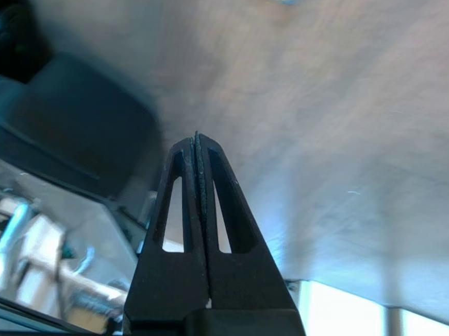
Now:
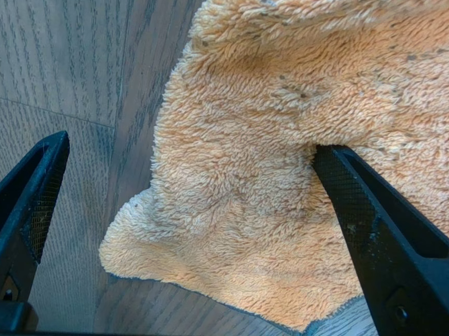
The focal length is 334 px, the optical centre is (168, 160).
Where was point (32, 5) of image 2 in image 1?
out of view
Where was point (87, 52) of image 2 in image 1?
out of view
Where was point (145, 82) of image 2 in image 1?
out of view
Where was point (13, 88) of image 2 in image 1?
out of view
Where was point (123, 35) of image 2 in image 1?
out of view
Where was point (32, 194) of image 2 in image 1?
on the gripper
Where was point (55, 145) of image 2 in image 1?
on the gripper
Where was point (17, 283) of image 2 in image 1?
on the gripper
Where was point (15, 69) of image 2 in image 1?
out of view
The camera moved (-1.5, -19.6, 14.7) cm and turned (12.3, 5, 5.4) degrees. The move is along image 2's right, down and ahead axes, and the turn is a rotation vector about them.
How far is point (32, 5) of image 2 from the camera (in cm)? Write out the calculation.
Same point in image 1: out of view, so can't triangulate
Depth ≈ 11.9 cm
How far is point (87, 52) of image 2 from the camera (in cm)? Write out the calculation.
Same point in image 1: out of view, so can't triangulate
Depth ≈ 12.9 cm
